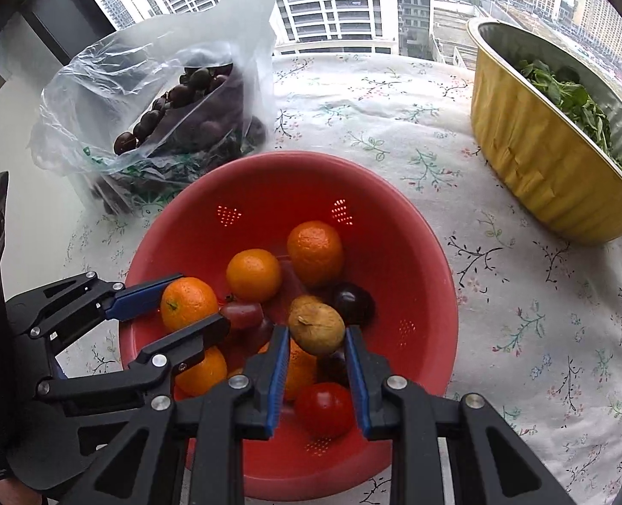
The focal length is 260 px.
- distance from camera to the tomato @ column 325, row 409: 11.2 centimetres.
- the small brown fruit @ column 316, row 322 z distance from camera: 11.3 centimetres.
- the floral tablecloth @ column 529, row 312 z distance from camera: 13.5 centimetres.
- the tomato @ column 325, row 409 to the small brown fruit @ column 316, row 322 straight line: 4.6 centimetres.
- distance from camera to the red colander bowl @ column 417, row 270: 11.7 centimetres.
